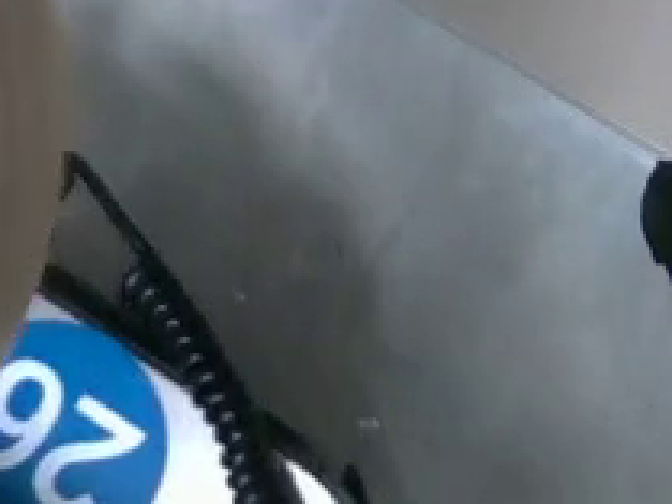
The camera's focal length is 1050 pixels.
In this photo, of the surface at (638, 11) and the surface at (467, 197), the one closer to the camera is the surface at (638, 11).
Looking through the camera, the surface at (577, 345) is about 675 millimetres away.
Looking at the surface at (361, 162) and the surface at (78, 441), what sits nearer the lens is the surface at (78, 441).
The scene depth at the surface at (612, 370) is 676 millimetres.
In this image, the depth of the surface at (554, 191) is roughly 671 millimetres.
